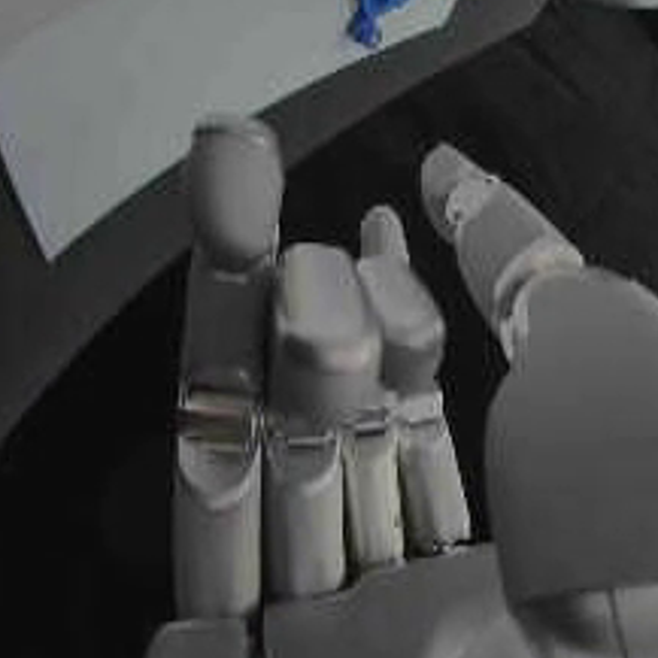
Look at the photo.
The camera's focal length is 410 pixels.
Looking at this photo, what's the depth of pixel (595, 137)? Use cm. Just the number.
99.8
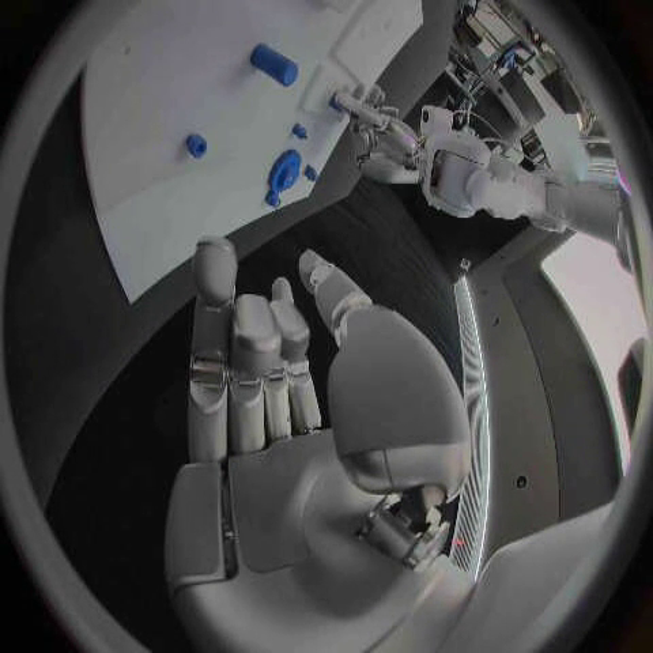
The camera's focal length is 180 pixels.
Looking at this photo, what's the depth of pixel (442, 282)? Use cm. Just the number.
179.9
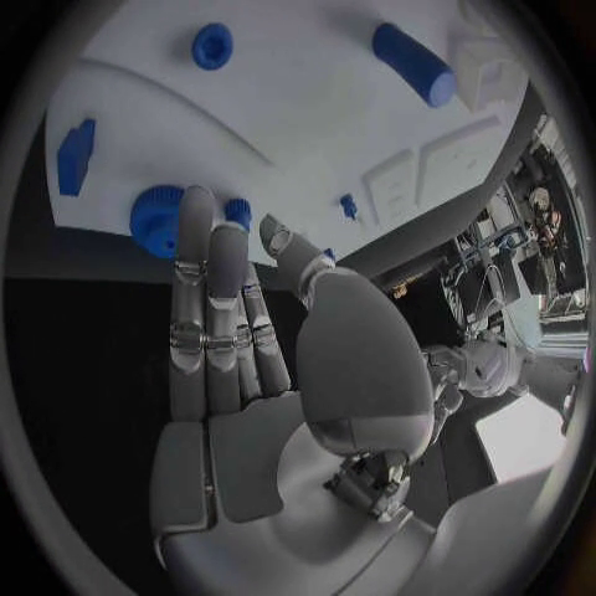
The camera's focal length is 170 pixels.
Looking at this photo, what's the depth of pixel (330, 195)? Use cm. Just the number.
14.6
